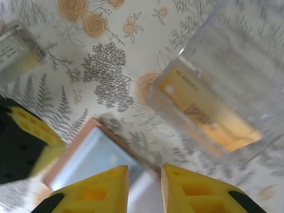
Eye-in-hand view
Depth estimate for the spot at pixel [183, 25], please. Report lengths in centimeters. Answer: 19.3 centimetres
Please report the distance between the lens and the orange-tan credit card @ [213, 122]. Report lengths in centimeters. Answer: 15.8 centimetres
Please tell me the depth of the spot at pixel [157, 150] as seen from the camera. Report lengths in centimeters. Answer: 19.8 centimetres
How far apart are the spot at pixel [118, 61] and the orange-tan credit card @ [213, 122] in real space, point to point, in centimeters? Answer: 12.4 centimetres
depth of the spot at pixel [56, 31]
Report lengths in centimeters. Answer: 21.9 centimetres
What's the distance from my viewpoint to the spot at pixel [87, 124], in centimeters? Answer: 20.9 centimetres
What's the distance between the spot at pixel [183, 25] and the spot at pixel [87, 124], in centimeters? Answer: 15.9 centimetres
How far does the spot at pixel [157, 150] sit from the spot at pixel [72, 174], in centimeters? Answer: 10.2 centimetres
